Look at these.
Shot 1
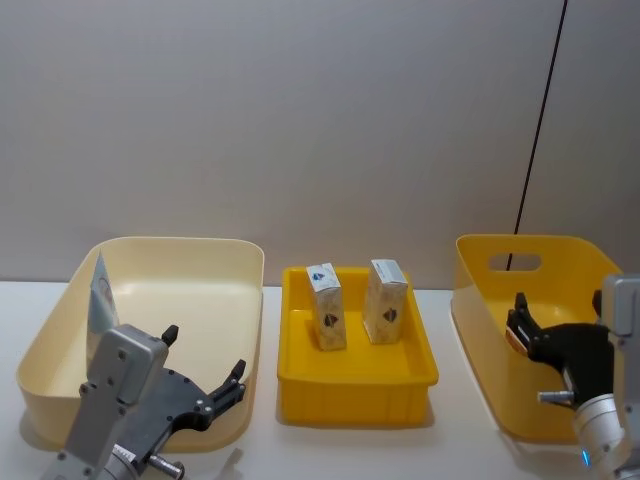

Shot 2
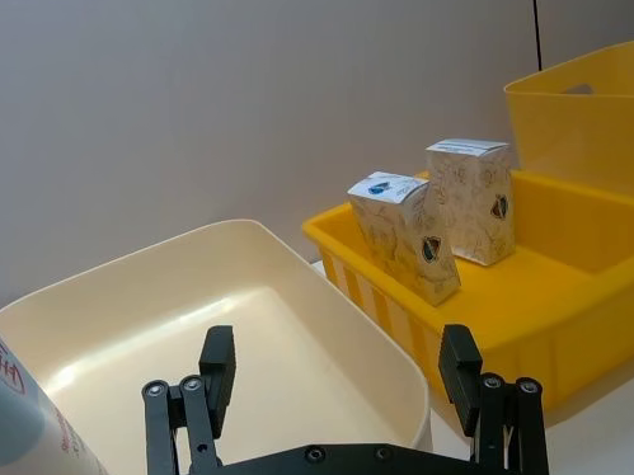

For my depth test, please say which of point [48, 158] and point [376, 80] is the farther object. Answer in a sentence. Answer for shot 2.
In terms of distance to the camera, between point [48, 158] and point [376, 80] the larger belongs to point [376, 80].

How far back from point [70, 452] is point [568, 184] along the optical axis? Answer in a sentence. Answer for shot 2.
How much farther point [568, 184] is than point [70, 452] from the camera: 16.2 cm.

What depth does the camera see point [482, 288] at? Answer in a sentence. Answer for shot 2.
The z-distance from the camera to point [482, 288] is 40.0 cm.

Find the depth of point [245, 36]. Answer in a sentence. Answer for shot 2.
The distance between the lens and point [245, 36] is 44.3 cm.

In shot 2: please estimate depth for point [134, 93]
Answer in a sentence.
In camera coordinates, point [134, 93] has a depth of 42.2 cm.

